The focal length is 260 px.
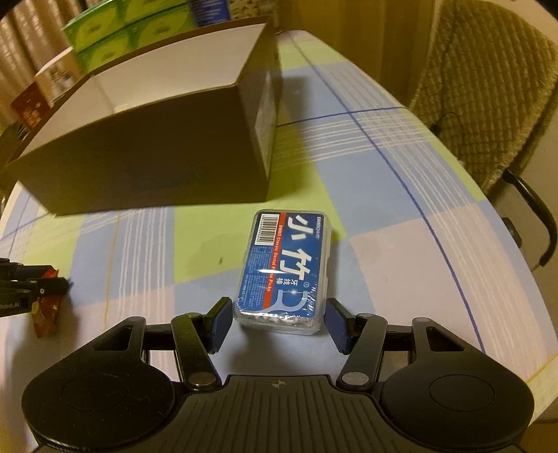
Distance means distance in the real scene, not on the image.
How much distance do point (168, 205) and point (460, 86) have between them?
76.8cm

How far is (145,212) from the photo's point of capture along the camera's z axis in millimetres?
247

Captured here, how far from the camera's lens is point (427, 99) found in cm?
64.6

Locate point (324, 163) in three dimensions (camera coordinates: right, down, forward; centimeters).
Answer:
(4.7, -7.8, 25.0)

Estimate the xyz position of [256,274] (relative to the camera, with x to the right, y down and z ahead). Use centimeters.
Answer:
(-1.1, 1.7, 13.8)

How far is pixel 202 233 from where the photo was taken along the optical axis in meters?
0.224

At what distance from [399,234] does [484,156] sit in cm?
58.3

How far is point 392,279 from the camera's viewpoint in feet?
0.588

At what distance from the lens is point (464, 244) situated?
0.598ft

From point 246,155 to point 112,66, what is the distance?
36.7cm

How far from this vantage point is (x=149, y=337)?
81mm

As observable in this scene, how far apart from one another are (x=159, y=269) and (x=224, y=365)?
3.99 inches

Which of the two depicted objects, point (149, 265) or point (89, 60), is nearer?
point (149, 265)

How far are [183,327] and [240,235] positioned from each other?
0.138 meters

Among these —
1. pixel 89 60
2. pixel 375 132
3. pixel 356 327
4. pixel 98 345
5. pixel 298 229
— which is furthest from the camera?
pixel 89 60

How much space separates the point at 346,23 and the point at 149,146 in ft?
2.295

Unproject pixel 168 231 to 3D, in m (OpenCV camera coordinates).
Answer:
(-0.102, -0.010, 0.230)

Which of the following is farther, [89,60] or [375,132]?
[89,60]

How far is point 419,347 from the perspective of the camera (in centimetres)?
6.7

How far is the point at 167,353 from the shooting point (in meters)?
0.165

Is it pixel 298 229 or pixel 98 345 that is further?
pixel 298 229

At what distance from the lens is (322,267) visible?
13.8 cm

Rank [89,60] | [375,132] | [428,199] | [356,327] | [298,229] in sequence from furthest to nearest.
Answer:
[89,60]
[375,132]
[428,199]
[298,229]
[356,327]
